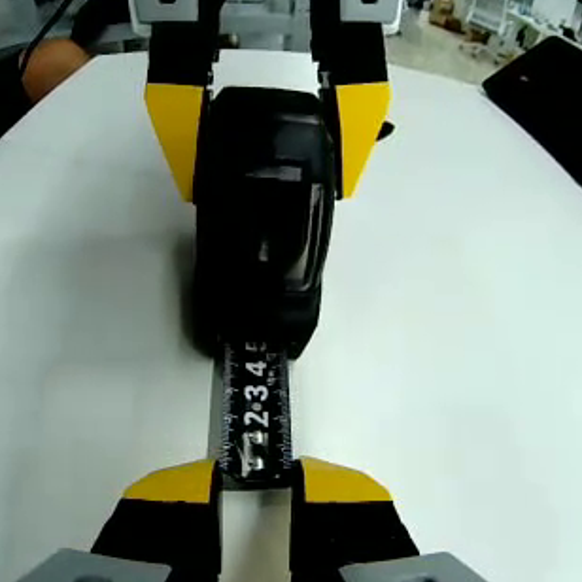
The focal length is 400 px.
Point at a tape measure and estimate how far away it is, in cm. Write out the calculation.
Pixel: (256, 426)
Opposite edges: (222, 415), (288, 415)
Apparent size = 288 − 222 = 66 px
Real size ≈ 2.2 cm
Depth = focal length × real size / apparent size = 400 × 2.2 / 66 = 13.3 cm
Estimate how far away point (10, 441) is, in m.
0.124
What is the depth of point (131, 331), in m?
0.166
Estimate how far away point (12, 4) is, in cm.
88.3
